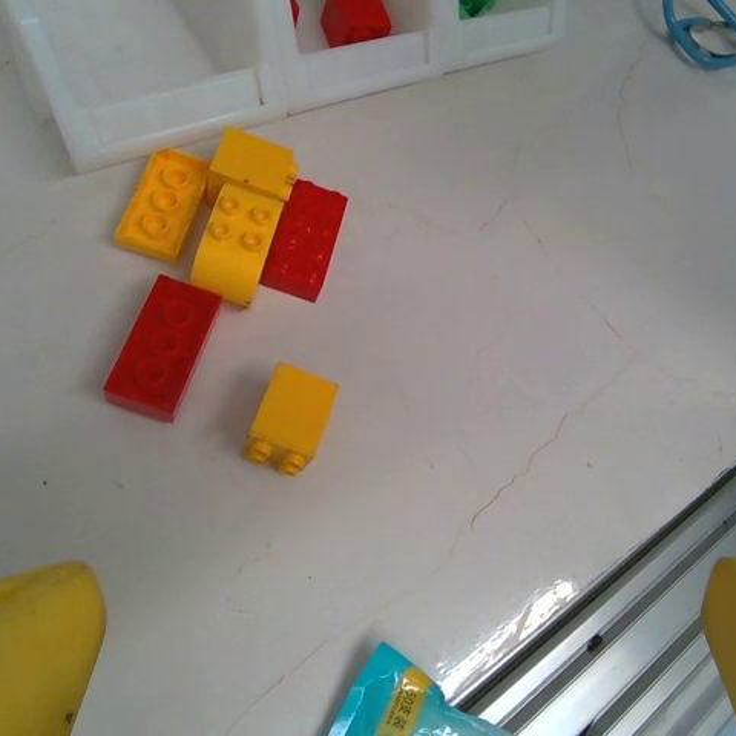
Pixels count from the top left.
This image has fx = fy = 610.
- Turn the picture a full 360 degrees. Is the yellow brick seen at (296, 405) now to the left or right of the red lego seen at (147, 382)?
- Right.
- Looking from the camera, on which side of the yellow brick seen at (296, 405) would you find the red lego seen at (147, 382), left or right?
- Left.
